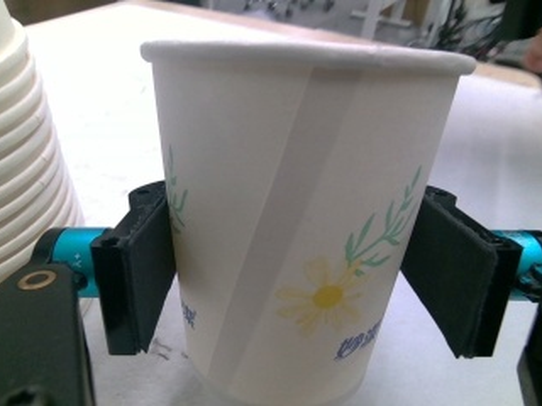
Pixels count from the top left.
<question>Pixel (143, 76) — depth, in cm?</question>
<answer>30.5</answer>
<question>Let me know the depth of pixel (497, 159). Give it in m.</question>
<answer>0.255</answer>
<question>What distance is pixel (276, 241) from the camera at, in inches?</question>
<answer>2.6</answer>
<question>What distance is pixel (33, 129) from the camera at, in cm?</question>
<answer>9.3</answer>
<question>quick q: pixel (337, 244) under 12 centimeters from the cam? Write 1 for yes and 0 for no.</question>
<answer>1</answer>
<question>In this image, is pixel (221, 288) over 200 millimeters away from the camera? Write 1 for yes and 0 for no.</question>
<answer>0</answer>
